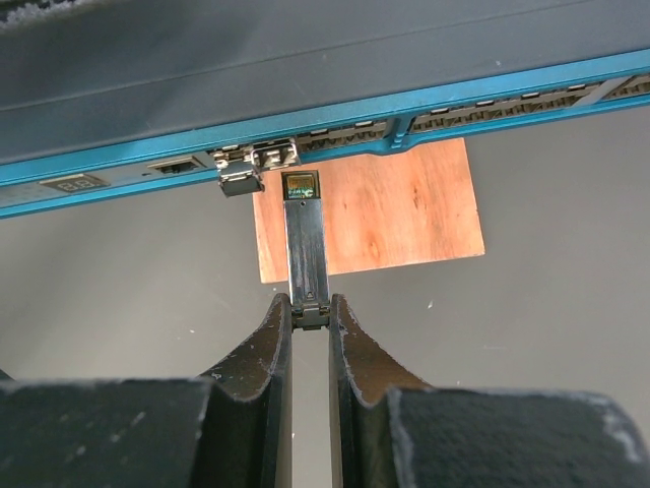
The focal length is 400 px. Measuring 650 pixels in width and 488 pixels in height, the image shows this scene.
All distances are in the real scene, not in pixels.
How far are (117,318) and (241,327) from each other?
129mm

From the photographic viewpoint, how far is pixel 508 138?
0.409 meters

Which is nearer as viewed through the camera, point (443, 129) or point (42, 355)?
point (443, 129)

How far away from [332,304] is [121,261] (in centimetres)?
35.1

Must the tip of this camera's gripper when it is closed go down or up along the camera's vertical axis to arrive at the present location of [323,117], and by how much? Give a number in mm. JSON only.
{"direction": "up", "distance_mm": 55}

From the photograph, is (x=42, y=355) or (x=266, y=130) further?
(x=42, y=355)

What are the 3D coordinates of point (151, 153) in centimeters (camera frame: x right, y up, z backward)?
(-4.8, 2.6, -11.0)

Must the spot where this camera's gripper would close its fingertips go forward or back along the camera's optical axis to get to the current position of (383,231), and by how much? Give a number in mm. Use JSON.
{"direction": "forward", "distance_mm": 247}

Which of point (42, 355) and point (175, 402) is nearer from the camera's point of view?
point (175, 402)

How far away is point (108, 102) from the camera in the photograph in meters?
0.111

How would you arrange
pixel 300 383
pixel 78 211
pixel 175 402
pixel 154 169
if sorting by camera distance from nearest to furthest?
pixel 175 402 < pixel 300 383 < pixel 154 169 < pixel 78 211

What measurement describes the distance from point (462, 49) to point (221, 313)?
34.7cm

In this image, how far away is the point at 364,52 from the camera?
0.355ft

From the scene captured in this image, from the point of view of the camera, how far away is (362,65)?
0.354ft

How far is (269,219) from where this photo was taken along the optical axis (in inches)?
15.89

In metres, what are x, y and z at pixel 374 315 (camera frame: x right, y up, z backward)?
(0.049, -0.068, -0.394)

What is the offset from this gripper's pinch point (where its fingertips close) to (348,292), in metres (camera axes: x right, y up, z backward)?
(0.028, -0.025, -0.248)

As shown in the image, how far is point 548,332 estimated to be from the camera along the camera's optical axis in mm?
386

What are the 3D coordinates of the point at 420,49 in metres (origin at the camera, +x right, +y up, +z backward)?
(0.026, 0.054, -0.107)

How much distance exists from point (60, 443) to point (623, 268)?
47.9cm

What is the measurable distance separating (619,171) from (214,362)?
17.84 inches

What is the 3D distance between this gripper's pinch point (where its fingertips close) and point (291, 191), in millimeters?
42

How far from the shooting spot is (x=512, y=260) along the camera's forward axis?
394 mm

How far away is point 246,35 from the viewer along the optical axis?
0.362 ft

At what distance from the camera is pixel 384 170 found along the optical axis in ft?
1.322

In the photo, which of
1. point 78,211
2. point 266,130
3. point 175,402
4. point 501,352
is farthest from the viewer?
point 78,211

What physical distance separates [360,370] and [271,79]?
7.9 cm
